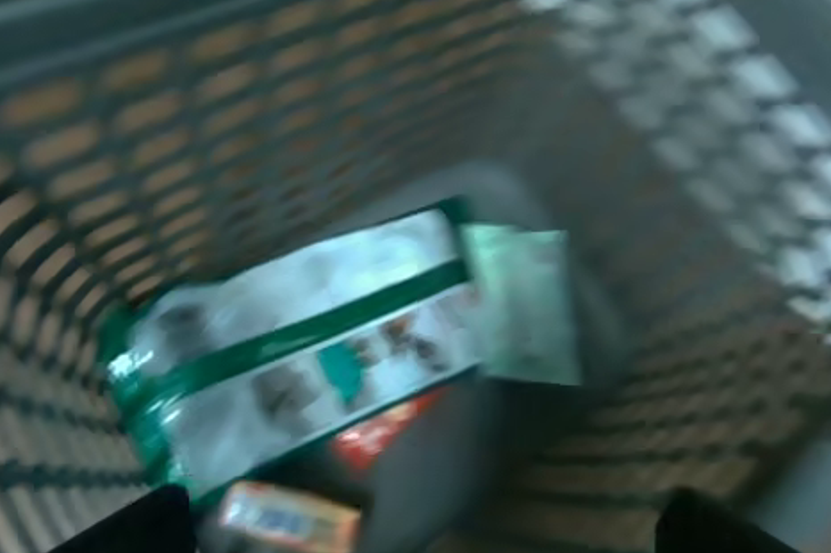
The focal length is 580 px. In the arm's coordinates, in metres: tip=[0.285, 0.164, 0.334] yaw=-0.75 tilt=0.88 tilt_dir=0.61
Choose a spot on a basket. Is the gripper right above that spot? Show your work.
Basket: at (115, 141)
Spot straight below the gripper: (302, 543)
Error right in the picture ~ -0.102 m
Error up in the picture ~ 0.154 m
Picture right, in the arm's axes = (cos(yaw), sin(yaw)) = (cos(-0.75), sin(-0.75)) = (0.732, -0.682)
Picture up, in the arm's axes = (-sin(yaw), cos(yaw)) = (0.682, 0.732)
Move = error right * picture right + error up * picture up = -0.102 * (0.732, -0.682) + 0.154 * (0.682, 0.732) = (0.030, 0.182) m
Goal = tip + move = (0.285, 0.164) + (0.030, 0.182) = (0.315, 0.346) m
Distance to move = sqrt(0.030**2 + 0.182**2) = 0.184 m
Lined up (within 0.02 m)? 0.184 >= 0.02, so no
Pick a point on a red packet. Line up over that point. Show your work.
Red packet: at (364, 439)
Spot straight below the gripper: (302, 543)
Error right in the picture ~ 0.039 m
Error up in the picture ~ 0.068 m
Picture right, in the arm's axes = (cos(yaw), sin(yaw)) = (cos(-0.75), sin(-0.75)) = (0.732, -0.682)
Picture up, in the arm's axes = (-sin(yaw), cos(yaw)) = (0.682, 0.732)
Move = error right * picture right + error up * picture up = 0.039 * (0.732, -0.682) + 0.068 * (0.682, 0.732) = (0.075, 0.023) m
Goal = tip + move = (0.285, 0.164) + (0.075, 0.023) = (0.360, 0.187) m
Distance to move = sqrt(0.075**2 + 0.023**2) = 0.078 m
Lined up already (within 0.02 m)? 0.078 >= 0.02, so no
